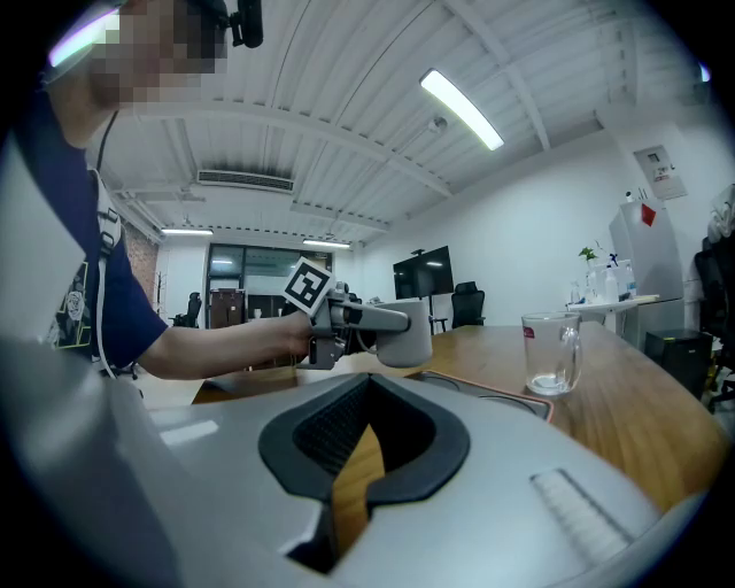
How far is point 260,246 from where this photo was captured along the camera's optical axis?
437.3 centimetres

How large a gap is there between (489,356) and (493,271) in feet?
8.170

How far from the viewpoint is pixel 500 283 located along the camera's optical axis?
7.059 ft

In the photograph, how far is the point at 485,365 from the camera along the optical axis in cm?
29.4

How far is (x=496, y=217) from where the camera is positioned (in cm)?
216.7

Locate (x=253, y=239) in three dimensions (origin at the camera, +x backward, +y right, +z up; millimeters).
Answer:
(-4198, -3250, 1399)

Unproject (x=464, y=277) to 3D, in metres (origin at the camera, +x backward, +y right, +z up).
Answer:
(-2.640, 1.561, 0.201)

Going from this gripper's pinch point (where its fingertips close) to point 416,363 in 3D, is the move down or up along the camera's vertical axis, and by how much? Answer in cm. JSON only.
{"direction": "down", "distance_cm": 5.6}

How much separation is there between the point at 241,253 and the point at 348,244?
3095 millimetres

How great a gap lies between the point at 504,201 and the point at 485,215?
0.373 m

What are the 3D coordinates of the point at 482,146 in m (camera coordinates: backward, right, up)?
(-1.801, 1.635, 2.072)

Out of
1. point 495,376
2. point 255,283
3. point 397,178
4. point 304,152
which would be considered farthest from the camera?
point 255,283

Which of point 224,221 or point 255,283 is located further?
point 255,283

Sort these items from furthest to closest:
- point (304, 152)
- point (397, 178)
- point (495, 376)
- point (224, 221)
point (224, 221)
point (397, 178)
point (304, 152)
point (495, 376)

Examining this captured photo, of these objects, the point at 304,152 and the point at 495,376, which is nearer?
the point at 495,376

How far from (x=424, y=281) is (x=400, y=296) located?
72.7cm

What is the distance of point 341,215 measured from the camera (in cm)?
369.5

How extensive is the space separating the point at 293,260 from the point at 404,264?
10.634ft

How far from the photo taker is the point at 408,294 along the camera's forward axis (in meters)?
3.362

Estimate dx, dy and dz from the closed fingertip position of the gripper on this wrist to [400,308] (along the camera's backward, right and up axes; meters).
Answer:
(-0.149, 0.053, 0.025)

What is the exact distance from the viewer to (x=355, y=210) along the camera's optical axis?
365.9 cm

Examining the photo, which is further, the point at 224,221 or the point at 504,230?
the point at 224,221

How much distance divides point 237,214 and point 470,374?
187.28 inches

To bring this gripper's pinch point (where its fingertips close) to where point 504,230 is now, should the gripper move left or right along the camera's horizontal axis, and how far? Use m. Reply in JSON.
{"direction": "right", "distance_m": 1.976}

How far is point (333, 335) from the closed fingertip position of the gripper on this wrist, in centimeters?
13.1

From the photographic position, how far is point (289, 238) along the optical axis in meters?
4.590

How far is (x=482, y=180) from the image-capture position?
2305 millimetres
